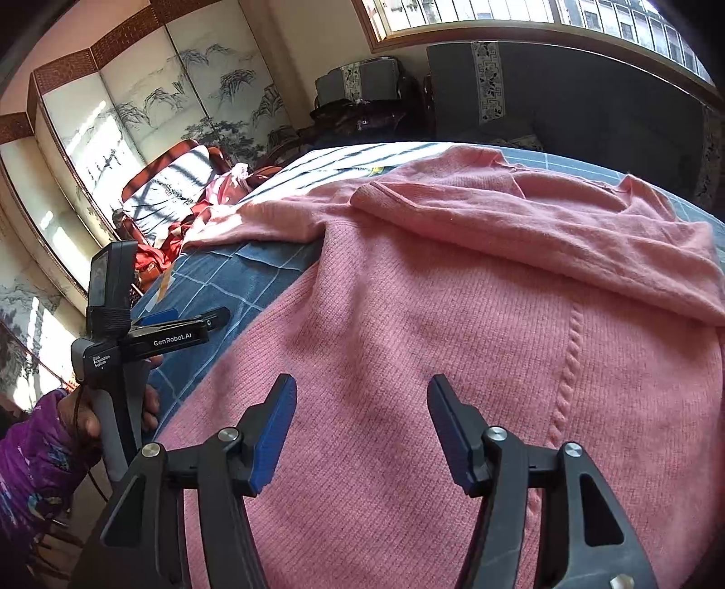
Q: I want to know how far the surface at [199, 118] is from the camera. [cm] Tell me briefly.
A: About 123.8 centimetres from the camera.
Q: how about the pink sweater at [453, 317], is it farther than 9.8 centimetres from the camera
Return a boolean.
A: true
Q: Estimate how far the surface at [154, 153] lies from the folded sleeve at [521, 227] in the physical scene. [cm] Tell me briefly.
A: Around 197.6 centimetres.
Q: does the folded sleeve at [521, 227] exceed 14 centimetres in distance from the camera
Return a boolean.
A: true
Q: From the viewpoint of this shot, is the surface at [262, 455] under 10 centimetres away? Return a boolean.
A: true
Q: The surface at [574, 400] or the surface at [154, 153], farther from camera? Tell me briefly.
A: The surface at [154, 153].
